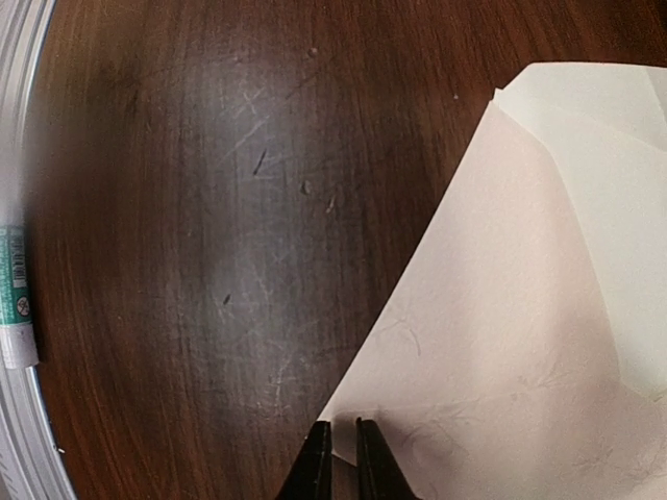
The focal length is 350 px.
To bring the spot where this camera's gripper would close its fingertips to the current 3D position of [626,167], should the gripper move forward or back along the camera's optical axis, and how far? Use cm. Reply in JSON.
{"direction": "back", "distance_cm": 1.7}

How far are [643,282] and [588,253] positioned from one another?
0.022 metres

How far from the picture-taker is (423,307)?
0.089 m

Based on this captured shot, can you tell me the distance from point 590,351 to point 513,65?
0.083 m

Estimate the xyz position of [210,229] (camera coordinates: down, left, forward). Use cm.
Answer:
(-0.6, 4.0, 10.4)

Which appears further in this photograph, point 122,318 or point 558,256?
point 122,318

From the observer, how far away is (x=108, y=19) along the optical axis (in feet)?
0.394

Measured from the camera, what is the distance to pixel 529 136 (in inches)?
3.23

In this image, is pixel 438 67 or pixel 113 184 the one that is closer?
pixel 438 67

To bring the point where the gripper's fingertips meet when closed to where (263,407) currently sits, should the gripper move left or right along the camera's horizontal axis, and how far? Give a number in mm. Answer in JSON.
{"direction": "left", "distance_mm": 25}

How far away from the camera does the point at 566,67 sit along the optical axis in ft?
0.260

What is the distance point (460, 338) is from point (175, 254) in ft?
0.295

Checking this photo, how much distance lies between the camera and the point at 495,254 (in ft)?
0.277

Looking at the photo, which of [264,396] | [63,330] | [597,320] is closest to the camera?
[597,320]

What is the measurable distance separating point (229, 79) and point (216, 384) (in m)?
0.100

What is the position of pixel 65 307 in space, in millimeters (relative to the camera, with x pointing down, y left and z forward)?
(27, 121, 123)

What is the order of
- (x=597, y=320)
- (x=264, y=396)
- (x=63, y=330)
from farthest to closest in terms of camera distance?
(x=63, y=330)
(x=264, y=396)
(x=597, y=320)

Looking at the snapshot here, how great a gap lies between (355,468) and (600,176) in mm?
111

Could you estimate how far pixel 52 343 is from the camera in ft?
0.414

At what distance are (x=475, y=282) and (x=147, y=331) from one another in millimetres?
108

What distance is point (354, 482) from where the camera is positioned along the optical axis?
0.095m

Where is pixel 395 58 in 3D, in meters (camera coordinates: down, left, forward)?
(-0.055, -0.016, 0.092)

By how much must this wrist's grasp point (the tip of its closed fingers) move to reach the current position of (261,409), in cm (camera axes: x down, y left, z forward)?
(-0.4, 2.6, 0.9)

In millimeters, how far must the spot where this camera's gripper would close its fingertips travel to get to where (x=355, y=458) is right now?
10

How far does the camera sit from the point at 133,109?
0.371ft

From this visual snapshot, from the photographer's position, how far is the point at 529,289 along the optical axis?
0.082 m
